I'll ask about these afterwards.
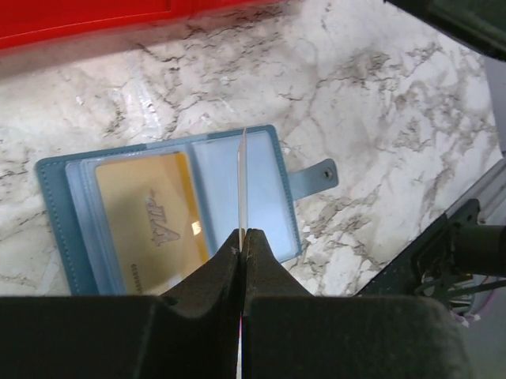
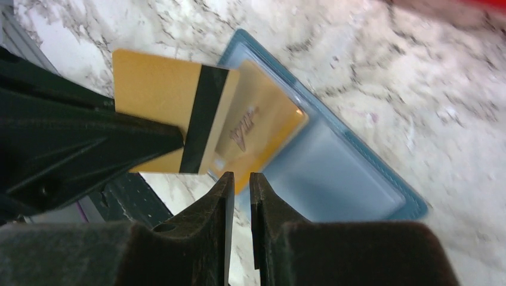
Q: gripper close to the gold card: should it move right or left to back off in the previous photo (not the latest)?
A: Right.
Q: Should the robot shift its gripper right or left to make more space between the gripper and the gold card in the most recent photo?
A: Right.
